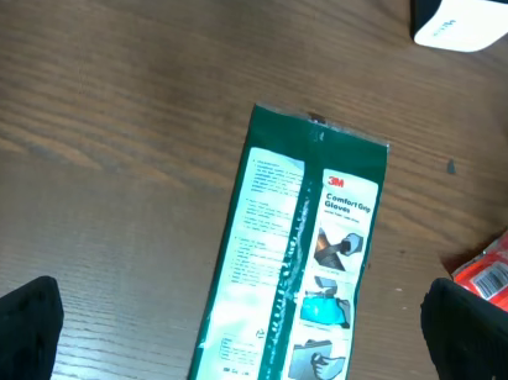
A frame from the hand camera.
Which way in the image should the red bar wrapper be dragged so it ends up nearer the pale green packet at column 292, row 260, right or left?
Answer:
left
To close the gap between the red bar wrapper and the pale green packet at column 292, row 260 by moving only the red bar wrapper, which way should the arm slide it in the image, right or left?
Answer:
left
